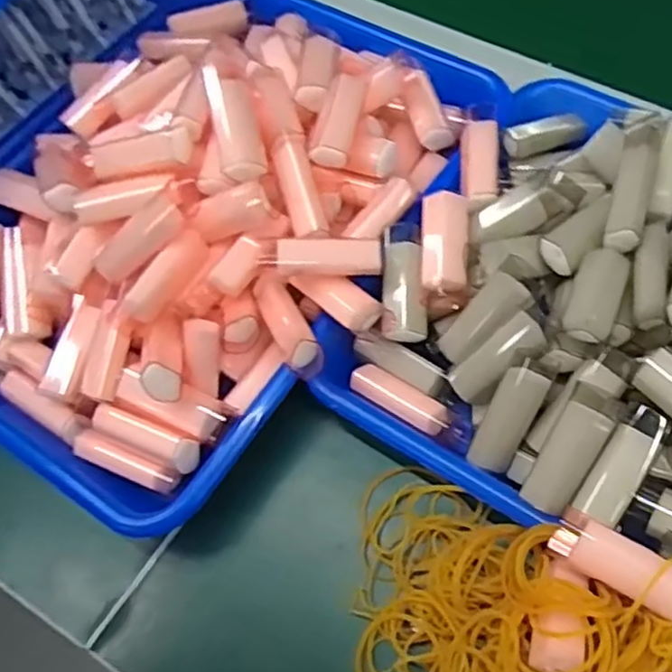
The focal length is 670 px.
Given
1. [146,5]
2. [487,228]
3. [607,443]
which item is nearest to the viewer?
[607,443]

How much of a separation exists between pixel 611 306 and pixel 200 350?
0.204 m

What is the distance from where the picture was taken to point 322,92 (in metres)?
0.406

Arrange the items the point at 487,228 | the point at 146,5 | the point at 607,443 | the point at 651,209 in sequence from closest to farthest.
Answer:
the point at 607,443 → the point at 651,209 → the point at 487,228 → the point at 146,5

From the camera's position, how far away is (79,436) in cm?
36.8

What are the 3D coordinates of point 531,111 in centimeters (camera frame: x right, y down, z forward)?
(12.1, -13.3, 40.9)

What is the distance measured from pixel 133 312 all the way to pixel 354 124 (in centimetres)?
15.1

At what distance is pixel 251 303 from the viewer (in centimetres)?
37.2

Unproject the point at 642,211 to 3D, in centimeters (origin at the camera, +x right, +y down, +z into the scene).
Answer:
(14.8, -6.0, 31.0)

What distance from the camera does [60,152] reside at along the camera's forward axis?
1.489 ft

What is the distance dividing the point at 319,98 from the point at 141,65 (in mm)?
110

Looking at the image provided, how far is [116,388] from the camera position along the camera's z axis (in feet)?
1.202

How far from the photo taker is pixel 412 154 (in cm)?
41.6

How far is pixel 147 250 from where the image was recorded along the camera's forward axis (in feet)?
1.222

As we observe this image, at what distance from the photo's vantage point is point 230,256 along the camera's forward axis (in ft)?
1.207

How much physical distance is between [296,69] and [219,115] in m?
0.078

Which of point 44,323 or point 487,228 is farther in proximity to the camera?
point 44,323

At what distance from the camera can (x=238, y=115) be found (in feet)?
1.209

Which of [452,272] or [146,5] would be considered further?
[146,5]

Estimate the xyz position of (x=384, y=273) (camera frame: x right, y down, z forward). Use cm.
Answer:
(2.8, -3.1, 35.4)

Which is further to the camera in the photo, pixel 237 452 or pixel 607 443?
pixel 237 452

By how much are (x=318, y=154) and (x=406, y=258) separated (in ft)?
0.243
